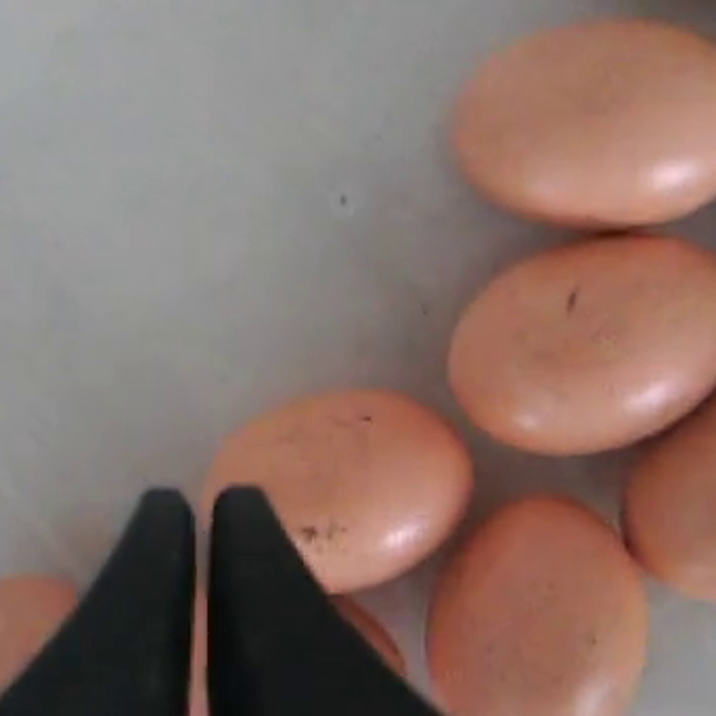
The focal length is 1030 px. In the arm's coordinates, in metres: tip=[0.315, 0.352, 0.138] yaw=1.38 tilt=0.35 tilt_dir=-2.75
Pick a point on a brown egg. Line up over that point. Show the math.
Brown egg: pixel (537, 618)
Spot straight below the gripper: (293, 410)
Error right in the picture ≈ 0.050 m
Error up in the picture ≈ -0.037 m
Picture right, in the arm's axes = (cos(yaw), sin(yaw)) = (cos(1.38), sin(1.38)) = (0.190, 0.982)
Picture up, in the arm's axes = (-sin(yaw), cos(yaw)) = (-0.982, 0.190)
Move = error right * picture right + error up * picture up = 0.050 * (0.190, 0.982) + (-0.037) * (-0.982, 0.190) = (0.046, 0.042) m
Goal = tip + move = (0.315, 0.352) + (0.046, 0.042) = (0.361, 0.394) m
Distance to move = sqrt(0.046^2 + 0.042^2) = 0.062 m
Lined up before moving (within 0.02 m)? 0.062 >= 0.02, so no
